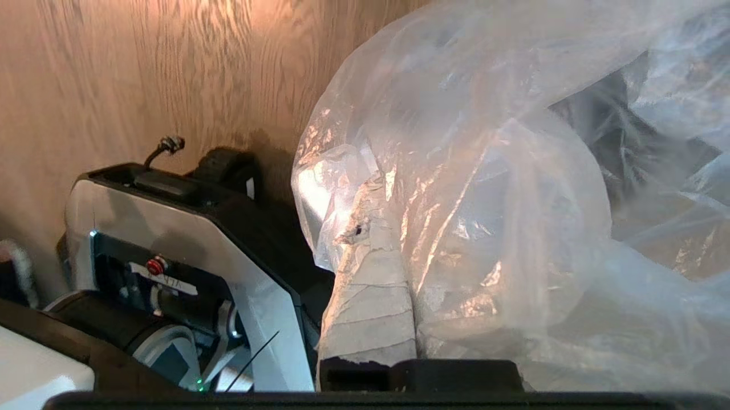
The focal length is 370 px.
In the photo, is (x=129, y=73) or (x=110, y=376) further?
(x=129, y=73)

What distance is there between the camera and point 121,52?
734 mm

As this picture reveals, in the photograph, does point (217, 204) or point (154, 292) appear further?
point (154, 292)

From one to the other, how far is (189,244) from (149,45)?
44.5cm

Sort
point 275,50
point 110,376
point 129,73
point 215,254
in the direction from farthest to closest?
point 129,73
point 275,50
point 215,254
point 110,376

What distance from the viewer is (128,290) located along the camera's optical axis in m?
0.698

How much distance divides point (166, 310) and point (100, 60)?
0.542 meters

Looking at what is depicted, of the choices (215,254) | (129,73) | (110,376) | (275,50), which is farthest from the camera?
(129,73)

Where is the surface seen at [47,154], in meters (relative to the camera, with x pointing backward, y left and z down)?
(-0.964, 0.845, -0.138)

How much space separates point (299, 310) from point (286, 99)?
0.365 meters

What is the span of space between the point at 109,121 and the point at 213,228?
562mm

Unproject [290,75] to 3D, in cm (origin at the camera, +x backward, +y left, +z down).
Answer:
(-63.3, 13.1, -22.7)

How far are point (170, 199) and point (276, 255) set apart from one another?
0.543 ft

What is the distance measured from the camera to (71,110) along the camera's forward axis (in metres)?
0.860

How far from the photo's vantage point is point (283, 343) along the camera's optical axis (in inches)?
22.44

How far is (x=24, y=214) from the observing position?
112.3cm

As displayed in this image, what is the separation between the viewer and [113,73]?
767 mm

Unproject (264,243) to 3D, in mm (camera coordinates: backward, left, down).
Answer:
(-528, 146, 53)

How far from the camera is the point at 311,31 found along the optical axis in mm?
589

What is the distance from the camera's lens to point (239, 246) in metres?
0.496

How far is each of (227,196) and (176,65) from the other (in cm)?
34.7

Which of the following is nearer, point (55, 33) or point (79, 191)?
point (79, 191)

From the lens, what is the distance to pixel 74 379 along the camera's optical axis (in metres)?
0.369
